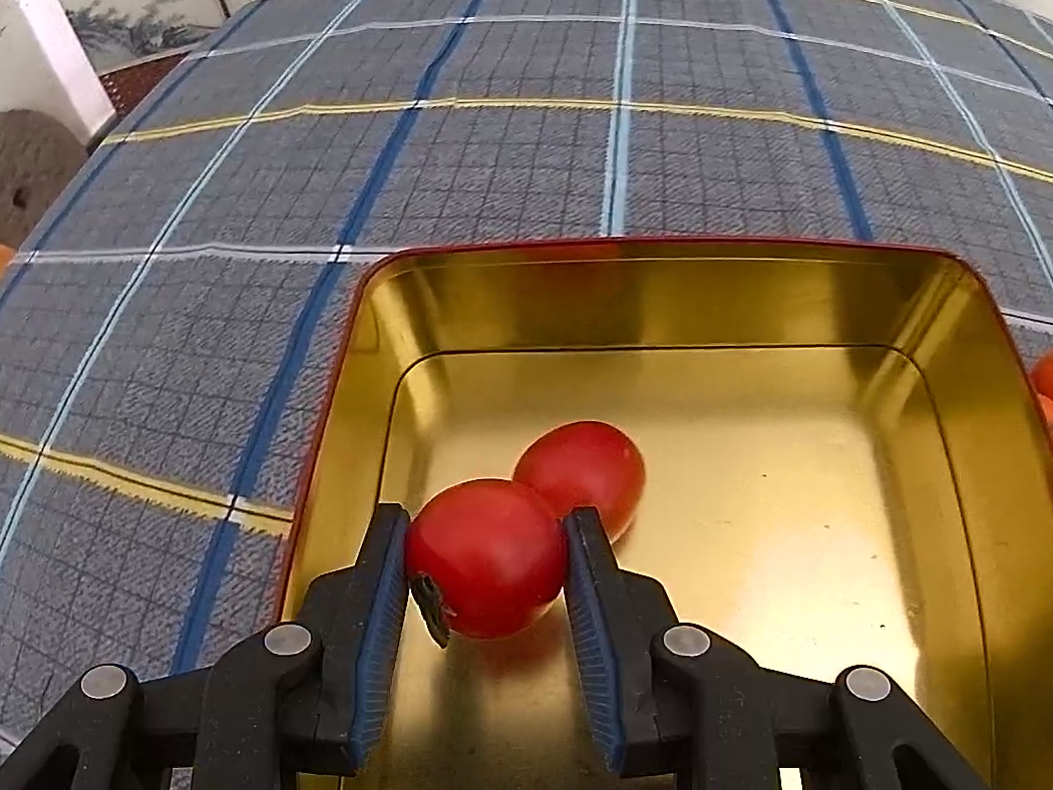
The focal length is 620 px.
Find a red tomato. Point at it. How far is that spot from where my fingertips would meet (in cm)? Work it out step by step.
Where the fingertips would meet: at (481, 521), depth ≈ 13.1 cm
Red tomato: at (487, 540), depth ≈ 10.2 cm
Ahead = object depth − fingertip depth = 10.2 − 13.1 = -2.9 cm
Right of the fingertips ≈ 0.1 cm
Down from the fingertips ≈ -0.4 cm
Total distance = √(ahead² + right² + down²) = √((-2.9)² + 0.1² + (-0.4)²) = 2.9 cm
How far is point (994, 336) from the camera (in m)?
0.123
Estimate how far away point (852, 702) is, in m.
0.059
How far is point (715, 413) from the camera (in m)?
0.173
